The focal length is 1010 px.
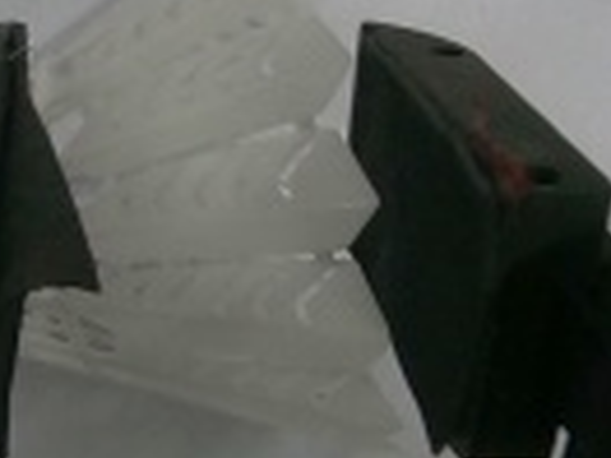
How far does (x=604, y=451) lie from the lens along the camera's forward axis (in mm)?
82

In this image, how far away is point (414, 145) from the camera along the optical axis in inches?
3.85

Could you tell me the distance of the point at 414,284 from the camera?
9.8 cm

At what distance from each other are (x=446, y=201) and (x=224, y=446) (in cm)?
6.1

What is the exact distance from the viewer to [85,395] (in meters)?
0.14

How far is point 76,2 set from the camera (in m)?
0.14

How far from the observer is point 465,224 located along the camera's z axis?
0.287ft

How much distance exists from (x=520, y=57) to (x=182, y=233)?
0.231ft

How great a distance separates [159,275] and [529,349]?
37 mm

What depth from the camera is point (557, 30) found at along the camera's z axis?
15.4cm

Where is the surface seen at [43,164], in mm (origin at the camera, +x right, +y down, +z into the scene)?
(-27, -7, 102)

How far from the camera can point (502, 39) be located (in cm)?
15.2

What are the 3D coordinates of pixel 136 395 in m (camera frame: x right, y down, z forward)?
(-0.023, 0.023, 0.137)

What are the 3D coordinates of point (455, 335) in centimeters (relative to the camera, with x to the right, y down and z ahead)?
(1.2, 0.9, 9.0)

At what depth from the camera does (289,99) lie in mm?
105
